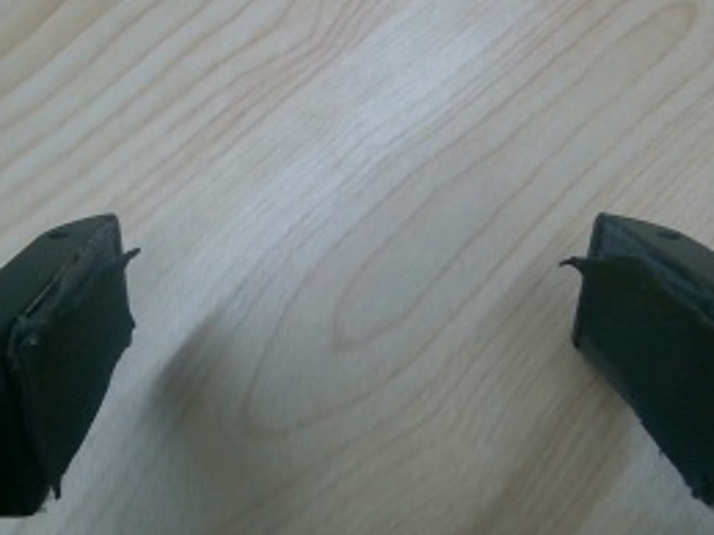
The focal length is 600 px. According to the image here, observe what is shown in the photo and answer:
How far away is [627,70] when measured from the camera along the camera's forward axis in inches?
5.14

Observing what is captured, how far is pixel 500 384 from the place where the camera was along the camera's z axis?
10.8 cm

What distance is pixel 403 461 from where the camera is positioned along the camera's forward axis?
10.5 cm

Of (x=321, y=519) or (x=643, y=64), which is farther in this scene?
(x=643, y=64)

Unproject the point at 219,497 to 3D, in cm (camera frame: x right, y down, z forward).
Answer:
(-2.4, 4.0, 10.3)

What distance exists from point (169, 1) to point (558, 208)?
0.346 ft

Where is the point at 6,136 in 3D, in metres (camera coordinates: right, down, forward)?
(-0.082, -0.031, 0.133)

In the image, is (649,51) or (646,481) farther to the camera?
(649,51)

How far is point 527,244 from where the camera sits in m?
0.118

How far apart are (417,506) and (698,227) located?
0.074m

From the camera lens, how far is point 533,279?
11.5cm

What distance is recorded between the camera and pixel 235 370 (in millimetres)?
111

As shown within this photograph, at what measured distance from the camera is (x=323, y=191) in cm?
12.4

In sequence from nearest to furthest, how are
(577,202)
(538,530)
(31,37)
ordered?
(538,530)
(577,202)
(31,37)

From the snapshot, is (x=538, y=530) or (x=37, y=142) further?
(x=37, y=142)

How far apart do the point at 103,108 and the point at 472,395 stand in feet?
0.337

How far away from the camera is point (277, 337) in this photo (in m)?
0.113

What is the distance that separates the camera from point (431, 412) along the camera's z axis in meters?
0.108

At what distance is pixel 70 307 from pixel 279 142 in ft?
0.215

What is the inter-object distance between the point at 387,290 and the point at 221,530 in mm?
52

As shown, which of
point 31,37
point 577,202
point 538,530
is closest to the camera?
point 538,530

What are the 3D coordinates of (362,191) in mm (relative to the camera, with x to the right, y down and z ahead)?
(1, -16, 123)

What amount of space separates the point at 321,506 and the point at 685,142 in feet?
0.325
